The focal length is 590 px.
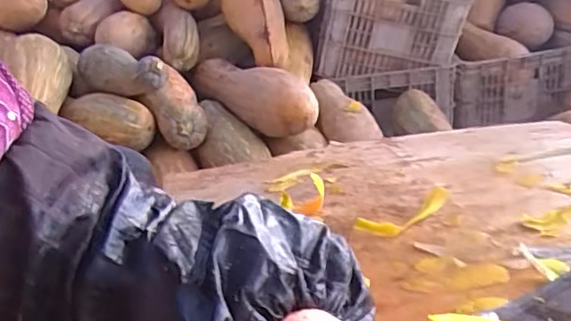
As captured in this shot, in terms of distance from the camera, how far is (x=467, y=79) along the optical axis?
4.862 feet

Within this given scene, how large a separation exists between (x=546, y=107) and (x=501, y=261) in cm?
97.6

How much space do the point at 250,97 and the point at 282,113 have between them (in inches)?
3.27

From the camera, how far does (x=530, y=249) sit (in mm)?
681

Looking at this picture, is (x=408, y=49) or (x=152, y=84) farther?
(x=408, y=49)

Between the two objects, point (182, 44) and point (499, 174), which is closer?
point (499, 174)

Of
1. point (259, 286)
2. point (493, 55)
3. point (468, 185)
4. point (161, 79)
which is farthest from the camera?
point (493, 55)

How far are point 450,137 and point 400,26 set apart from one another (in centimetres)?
41.9

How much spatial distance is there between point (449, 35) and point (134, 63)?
2.390 feet

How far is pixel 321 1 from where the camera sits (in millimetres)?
1457

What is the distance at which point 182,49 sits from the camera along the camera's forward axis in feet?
4.46

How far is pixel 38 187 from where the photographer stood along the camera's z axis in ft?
0.89

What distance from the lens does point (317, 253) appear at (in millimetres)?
289

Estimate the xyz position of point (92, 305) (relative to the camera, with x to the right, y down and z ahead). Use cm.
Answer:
(-9.3, 7.0, 28.6)

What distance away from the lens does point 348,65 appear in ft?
4.80

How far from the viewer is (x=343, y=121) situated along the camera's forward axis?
4.331 ft

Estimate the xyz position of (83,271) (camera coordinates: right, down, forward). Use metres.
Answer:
(-0.098, 0.054, 0.288)

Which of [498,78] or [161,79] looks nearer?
[161,79]

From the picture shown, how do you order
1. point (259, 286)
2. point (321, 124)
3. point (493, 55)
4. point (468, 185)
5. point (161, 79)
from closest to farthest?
point (259, 286), point (468, 185), point (161, 79), point (321, 124), point (493, 55)

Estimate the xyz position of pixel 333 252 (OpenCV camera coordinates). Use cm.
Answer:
(2.4, 4.6, 29.6)

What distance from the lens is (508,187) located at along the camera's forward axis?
0.85 metres

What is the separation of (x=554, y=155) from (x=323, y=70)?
0.68 meters

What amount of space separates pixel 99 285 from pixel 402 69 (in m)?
1.25
